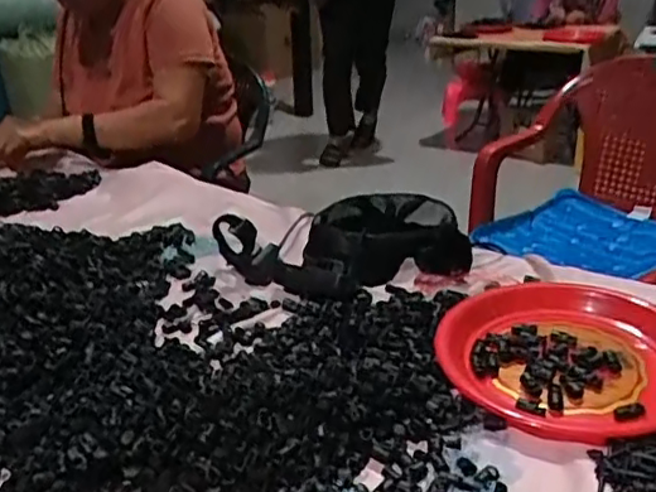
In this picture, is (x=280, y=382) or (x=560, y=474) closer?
(x=560, y=474)

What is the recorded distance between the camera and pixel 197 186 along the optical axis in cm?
126.1

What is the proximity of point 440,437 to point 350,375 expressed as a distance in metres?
0.103

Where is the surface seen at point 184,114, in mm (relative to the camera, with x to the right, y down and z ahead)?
(-284, -261, 1408)

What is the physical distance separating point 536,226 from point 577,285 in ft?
2.668

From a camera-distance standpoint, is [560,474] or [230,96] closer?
[560,474]

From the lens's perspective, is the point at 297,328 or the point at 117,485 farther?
the point at 297,328

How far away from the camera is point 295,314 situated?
0.830 metres

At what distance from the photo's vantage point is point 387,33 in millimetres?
2837

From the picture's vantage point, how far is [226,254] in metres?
0.967

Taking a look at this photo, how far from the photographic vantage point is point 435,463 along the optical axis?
1.943 ft

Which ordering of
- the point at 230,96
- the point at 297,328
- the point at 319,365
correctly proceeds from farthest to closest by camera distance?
the point at 230,96
the point at 297,328
the point at 319,365

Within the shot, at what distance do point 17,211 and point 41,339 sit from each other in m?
0.532

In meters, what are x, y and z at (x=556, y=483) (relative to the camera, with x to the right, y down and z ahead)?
(0.186, 0.193, 0.571)

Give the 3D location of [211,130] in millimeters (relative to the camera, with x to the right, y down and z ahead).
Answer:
(-242, -239, 1471)

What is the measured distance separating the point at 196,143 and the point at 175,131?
5.0 centimetres

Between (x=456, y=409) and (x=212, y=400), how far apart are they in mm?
222

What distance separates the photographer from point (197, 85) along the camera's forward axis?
1.399 metres

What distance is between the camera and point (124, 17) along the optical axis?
4.641ft

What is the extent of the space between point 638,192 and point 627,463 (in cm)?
133.8

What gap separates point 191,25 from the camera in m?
1.531

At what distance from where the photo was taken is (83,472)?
579 millimetres

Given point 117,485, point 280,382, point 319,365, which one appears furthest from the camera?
point 319,365
